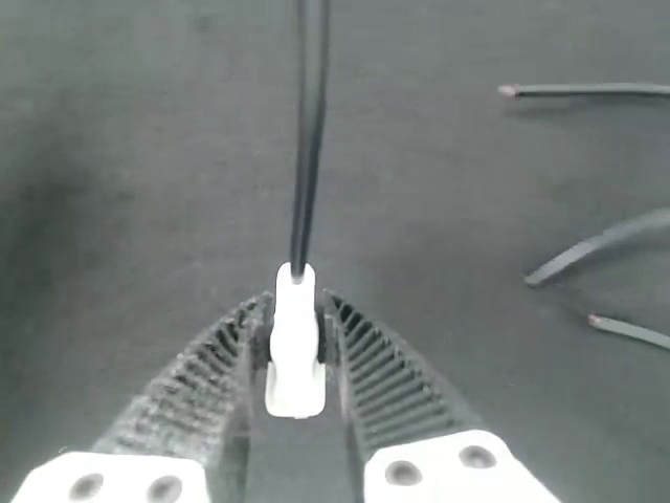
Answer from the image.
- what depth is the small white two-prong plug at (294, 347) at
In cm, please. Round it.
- 12 cm
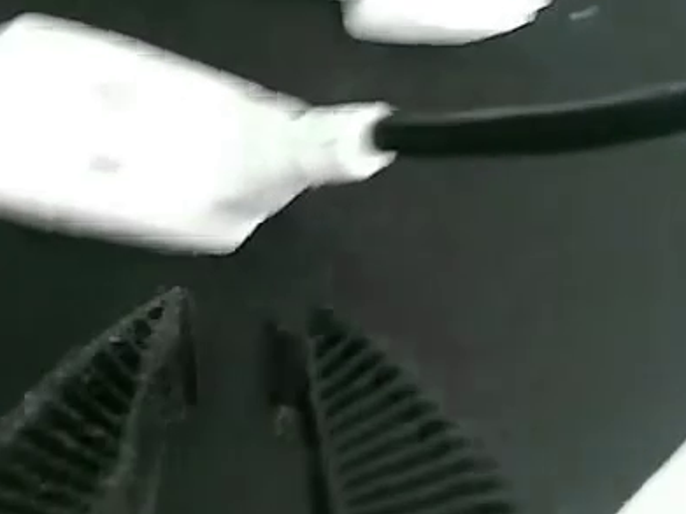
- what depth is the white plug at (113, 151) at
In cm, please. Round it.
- 14 cm
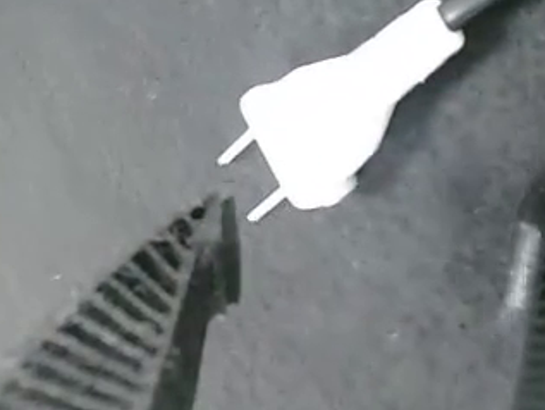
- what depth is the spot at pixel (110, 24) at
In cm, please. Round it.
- 19 cm
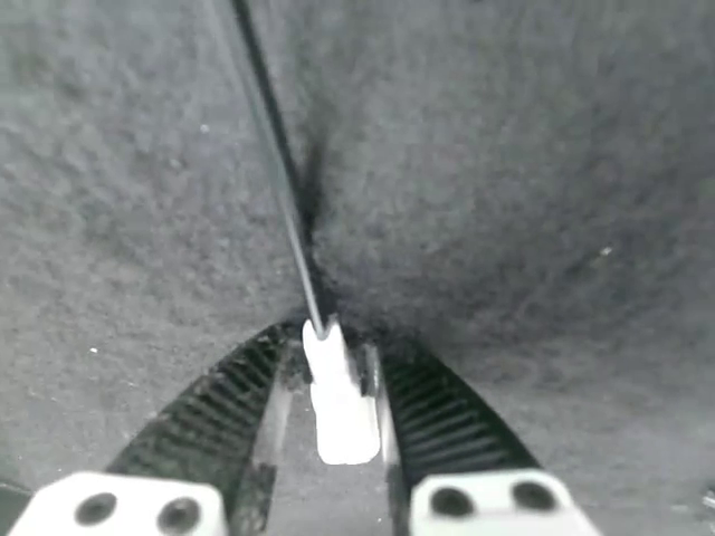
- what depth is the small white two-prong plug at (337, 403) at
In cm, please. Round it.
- 12 cm
